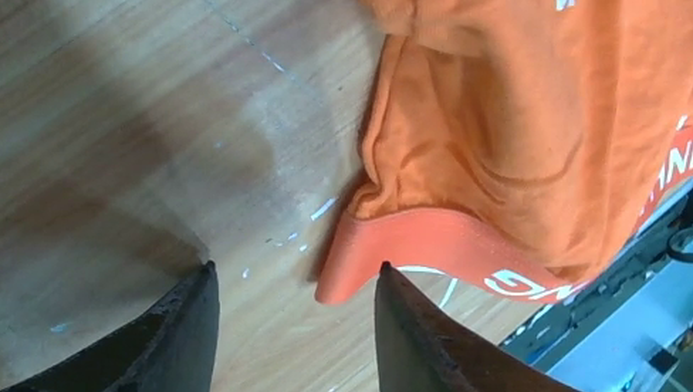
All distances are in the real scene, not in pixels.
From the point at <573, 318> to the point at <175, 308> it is 36.2 cm.
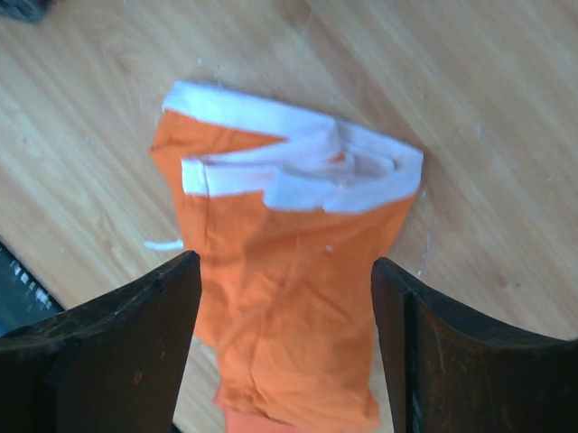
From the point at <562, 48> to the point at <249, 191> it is 16.1 cm.
